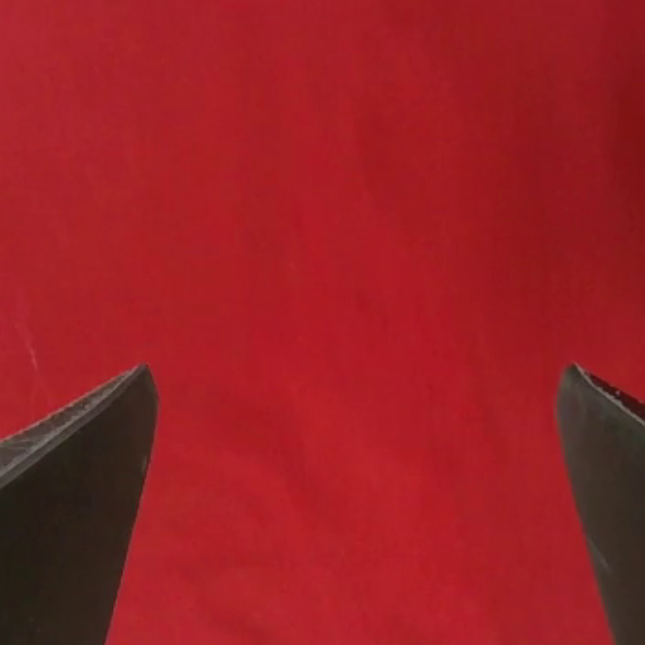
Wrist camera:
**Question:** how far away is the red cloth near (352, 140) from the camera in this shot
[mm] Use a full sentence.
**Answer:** The depth at the red cloth near (352, 140) is 292 millimeters.

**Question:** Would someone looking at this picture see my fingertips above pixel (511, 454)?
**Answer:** Yes.

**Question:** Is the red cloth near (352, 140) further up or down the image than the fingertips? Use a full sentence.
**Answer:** The red cloth near (352, 140) is further up in the image.

